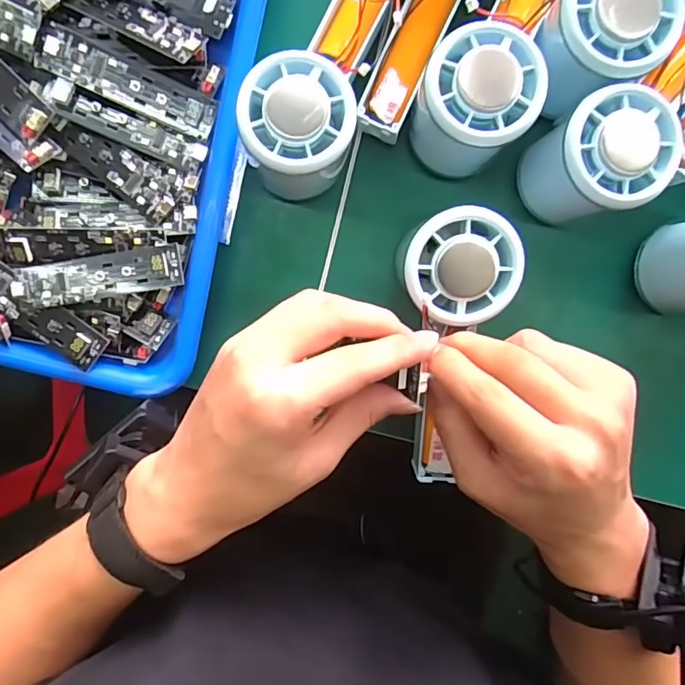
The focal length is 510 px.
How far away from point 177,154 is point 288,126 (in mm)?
83

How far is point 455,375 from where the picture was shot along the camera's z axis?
0.777 feet

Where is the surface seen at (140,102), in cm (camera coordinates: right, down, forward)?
(-11.4, -13.4, 28.5)

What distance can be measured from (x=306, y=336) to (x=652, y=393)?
459mm

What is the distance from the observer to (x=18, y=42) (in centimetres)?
27.1

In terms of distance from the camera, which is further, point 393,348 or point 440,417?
point 440,417

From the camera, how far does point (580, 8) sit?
249 millimetres

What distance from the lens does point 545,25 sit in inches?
10.59

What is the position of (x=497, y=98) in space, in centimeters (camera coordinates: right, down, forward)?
(7.3, -11.5, 25.1)

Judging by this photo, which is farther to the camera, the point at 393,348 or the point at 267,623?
the point at 267,623

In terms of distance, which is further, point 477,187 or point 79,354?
point 477,187

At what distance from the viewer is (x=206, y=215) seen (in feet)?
0.933

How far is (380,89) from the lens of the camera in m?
0.278

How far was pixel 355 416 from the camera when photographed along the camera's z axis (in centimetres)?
24.5

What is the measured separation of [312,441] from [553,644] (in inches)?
9.04

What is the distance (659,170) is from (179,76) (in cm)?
25.7

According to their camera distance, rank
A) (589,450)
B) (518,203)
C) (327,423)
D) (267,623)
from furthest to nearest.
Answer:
(518,203), (267,623), (327,423), (589,450)

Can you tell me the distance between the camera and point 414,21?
0.275 meters

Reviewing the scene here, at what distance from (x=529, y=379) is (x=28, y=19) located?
1.036ft

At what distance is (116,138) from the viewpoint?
0.287 metres

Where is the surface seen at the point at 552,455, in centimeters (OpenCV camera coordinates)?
(8.5, 4.7, 21.3)

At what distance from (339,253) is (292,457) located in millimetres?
141

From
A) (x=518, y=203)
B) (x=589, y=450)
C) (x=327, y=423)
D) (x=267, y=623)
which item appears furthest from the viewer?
(x=518, y=203)
